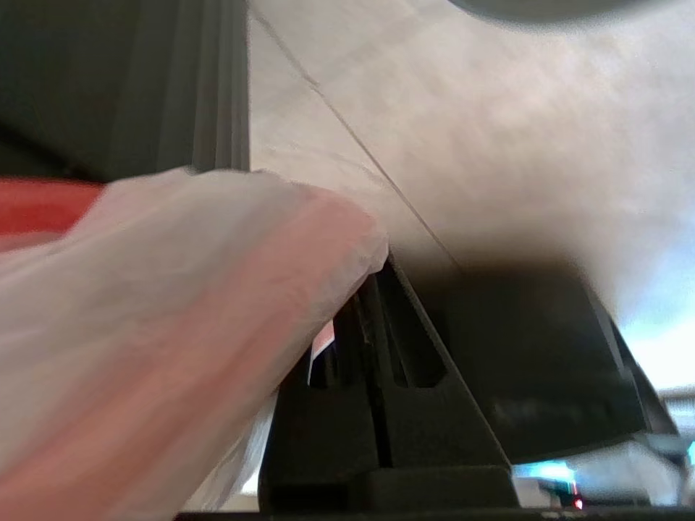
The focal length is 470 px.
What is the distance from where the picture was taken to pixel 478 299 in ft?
1.79

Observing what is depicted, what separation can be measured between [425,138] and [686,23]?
184 millimetres

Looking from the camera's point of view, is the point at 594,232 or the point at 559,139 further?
the point at 594,232

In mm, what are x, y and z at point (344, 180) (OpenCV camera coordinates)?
(-4, -72, 425)

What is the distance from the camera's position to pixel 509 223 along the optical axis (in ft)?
1.65

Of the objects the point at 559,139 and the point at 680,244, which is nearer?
the point at 559,139

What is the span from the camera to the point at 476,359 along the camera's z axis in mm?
469

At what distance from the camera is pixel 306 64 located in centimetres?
32.9

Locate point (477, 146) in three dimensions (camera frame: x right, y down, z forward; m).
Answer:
(0.110, -0.097, 0.408)

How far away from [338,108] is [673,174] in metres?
0.32

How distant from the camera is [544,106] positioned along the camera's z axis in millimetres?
376

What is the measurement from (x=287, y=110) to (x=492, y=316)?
0.32 metres

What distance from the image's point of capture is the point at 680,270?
24.14 inches

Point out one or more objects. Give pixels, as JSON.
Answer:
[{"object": "pink-edged bag", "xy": [101, 326]}]

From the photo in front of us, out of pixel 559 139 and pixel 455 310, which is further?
pixel 455 310

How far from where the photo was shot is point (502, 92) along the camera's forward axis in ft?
1.19

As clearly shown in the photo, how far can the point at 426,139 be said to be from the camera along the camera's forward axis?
39.7 cm

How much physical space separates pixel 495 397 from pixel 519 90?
261mm
